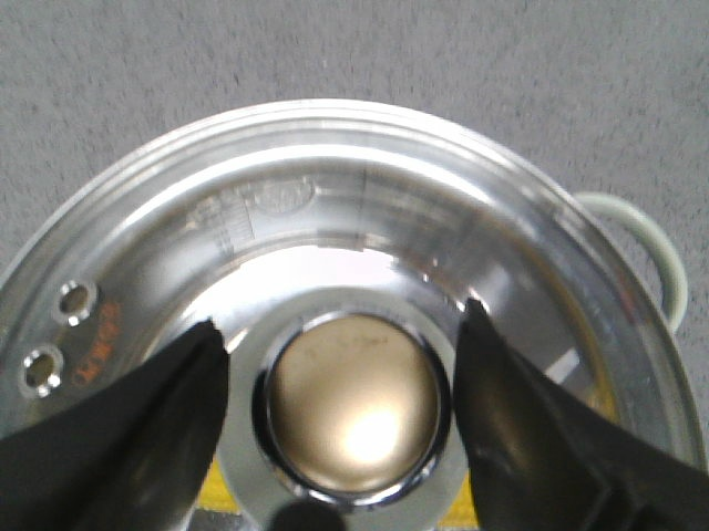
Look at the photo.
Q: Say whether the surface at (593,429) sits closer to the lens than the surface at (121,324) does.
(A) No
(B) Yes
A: B
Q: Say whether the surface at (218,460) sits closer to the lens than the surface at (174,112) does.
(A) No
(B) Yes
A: B
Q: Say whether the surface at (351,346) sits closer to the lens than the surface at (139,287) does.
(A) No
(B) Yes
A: B
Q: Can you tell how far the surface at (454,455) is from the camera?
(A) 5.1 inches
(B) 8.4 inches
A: A
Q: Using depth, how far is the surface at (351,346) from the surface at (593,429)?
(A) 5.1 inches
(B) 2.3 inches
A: B
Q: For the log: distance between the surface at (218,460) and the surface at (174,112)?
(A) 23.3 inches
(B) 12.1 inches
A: B
